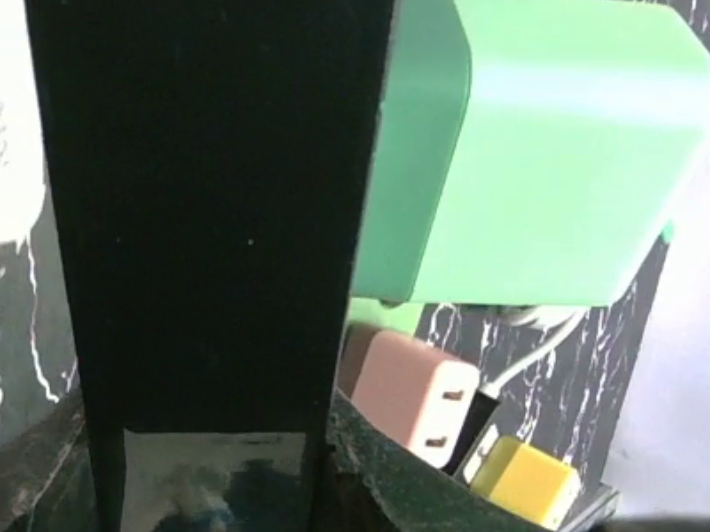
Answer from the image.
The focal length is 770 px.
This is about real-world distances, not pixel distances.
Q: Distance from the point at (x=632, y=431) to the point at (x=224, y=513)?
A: 79.2 cm
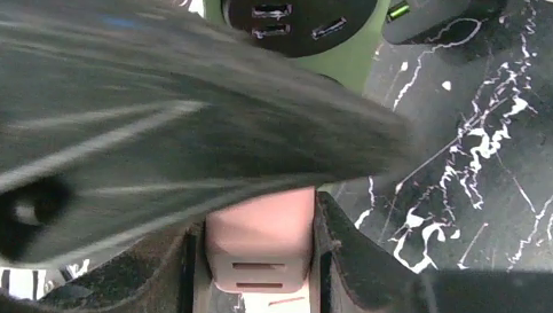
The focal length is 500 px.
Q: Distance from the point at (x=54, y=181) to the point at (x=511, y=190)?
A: 20.2 cm
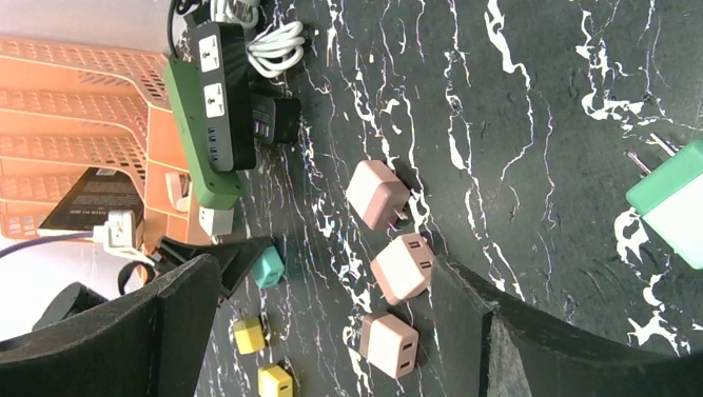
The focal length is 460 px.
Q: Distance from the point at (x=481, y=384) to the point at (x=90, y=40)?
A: 88.2 cm
